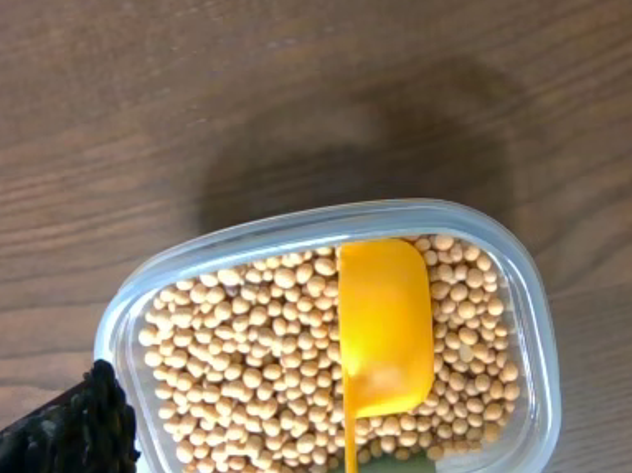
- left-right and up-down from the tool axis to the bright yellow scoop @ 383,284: 0.002 m to the right and 0.033 m down
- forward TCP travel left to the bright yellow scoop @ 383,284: 0.091 m
